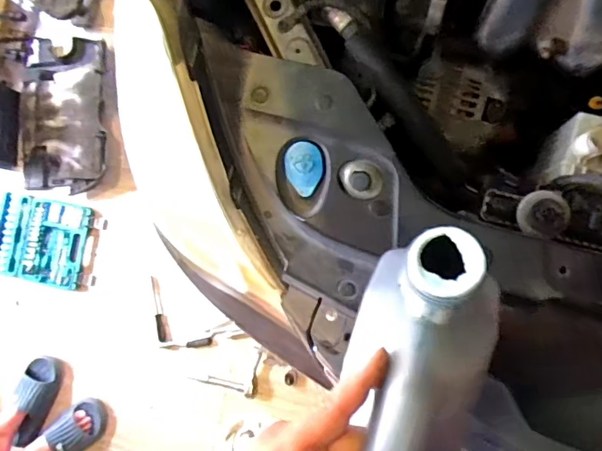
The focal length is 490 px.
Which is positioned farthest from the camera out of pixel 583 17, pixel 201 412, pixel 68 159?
pixel 68 159

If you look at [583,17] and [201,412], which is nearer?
[583,17]

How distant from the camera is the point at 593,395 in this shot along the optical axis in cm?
55.4

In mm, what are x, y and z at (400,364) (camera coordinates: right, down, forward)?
(57, 80, 283)

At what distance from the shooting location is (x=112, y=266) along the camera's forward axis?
1544mm

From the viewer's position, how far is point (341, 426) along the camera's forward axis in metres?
0.271

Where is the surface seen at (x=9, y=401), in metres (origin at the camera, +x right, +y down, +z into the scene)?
(-0.913, 0.551, 1.543)

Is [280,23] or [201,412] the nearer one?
[280,23]

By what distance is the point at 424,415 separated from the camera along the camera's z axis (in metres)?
0.274

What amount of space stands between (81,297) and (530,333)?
1.364 metres

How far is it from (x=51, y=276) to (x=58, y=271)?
4.4 cm

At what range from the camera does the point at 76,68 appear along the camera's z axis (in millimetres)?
1622

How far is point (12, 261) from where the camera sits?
1.623 meters

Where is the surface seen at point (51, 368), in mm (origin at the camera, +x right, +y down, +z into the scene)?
(-762, 435, 1505)

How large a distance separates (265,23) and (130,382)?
4.022 ft

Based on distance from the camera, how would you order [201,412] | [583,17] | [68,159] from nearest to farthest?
[583,17]
[201,412]
[68,159]

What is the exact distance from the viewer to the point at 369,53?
57.2 centimetres

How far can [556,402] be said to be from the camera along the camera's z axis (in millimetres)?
569

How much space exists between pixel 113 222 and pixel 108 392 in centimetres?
51.5

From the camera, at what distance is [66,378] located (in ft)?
4.931

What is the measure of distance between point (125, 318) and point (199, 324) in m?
0.245

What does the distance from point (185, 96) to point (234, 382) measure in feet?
3.207

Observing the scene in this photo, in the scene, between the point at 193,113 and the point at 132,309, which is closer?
the point at 193,113
